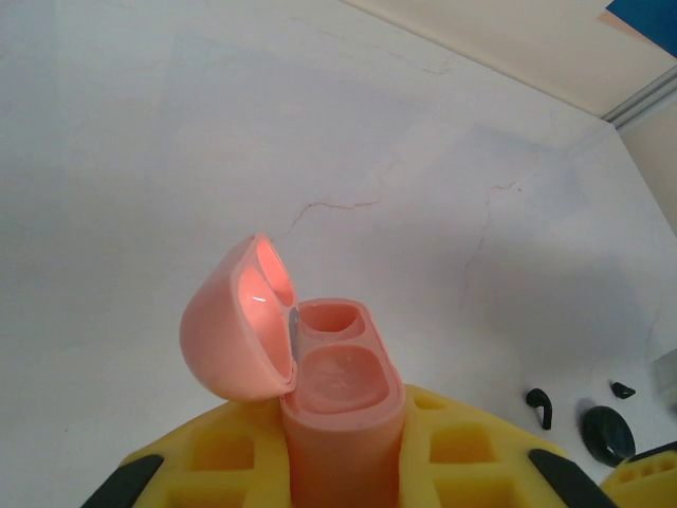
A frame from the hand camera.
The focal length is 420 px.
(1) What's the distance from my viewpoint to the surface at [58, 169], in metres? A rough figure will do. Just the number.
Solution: 0.23
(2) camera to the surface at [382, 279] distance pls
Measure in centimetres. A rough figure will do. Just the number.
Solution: 32
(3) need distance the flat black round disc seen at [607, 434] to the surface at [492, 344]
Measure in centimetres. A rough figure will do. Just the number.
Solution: 12
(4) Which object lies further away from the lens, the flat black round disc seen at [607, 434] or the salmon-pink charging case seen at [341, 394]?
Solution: flat black round disc
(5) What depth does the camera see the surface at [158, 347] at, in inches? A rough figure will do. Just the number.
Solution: 9
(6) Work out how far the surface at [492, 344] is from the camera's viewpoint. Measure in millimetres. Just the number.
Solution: 349
